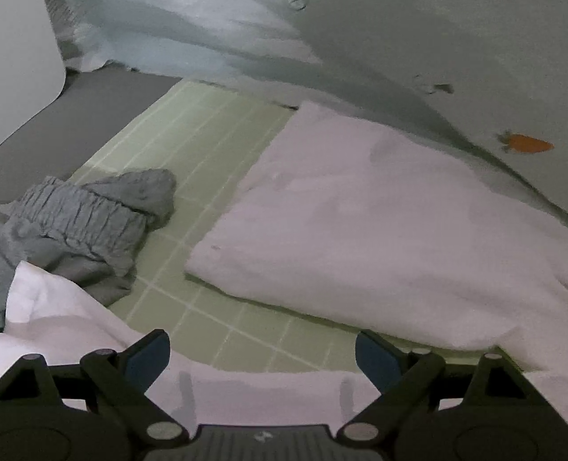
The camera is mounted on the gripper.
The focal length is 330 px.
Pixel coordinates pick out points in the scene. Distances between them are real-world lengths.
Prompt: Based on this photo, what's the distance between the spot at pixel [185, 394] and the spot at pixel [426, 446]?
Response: 20.7cm

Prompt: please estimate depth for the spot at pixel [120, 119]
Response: 39.2cm

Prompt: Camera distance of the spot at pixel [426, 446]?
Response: 5.0cm

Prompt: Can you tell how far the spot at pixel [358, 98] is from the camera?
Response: 42.3cm

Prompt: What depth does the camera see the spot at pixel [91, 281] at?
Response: 23.9cm

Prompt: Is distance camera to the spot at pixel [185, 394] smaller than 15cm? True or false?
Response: false

